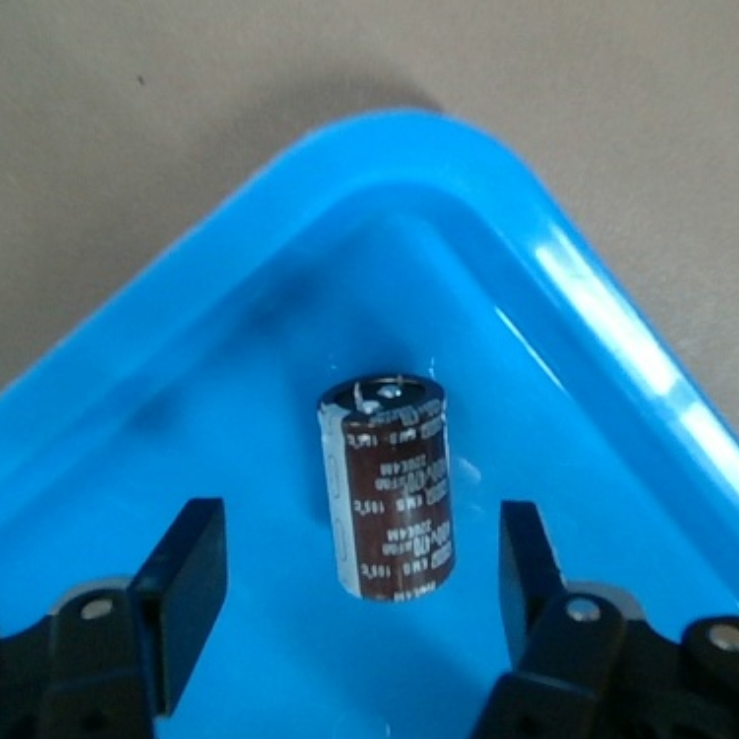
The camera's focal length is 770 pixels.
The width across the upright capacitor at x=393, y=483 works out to 2.8 centimeters.
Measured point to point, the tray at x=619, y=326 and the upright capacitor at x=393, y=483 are 6.0 centimeters apart.
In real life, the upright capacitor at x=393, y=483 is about 5.2 centimeters long.
